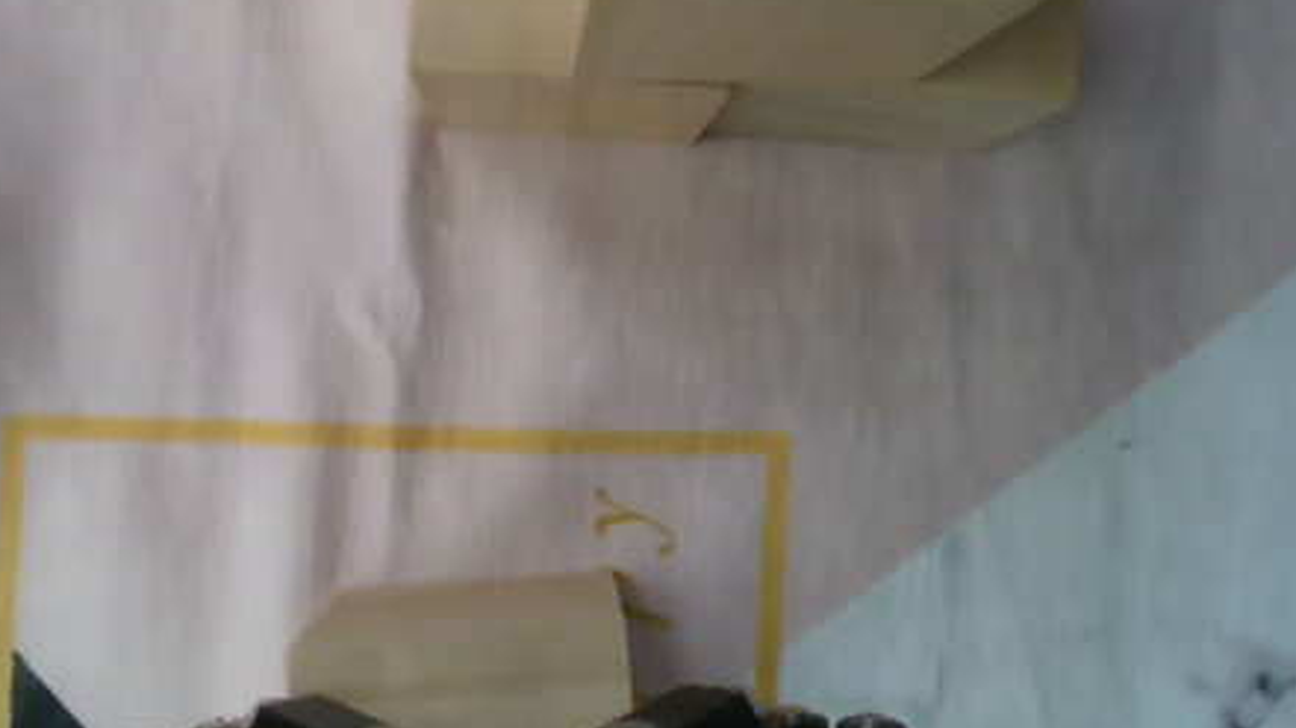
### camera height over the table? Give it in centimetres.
About 29.0 centimeters

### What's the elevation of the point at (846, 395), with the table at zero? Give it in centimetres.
About 0.0 centimeters

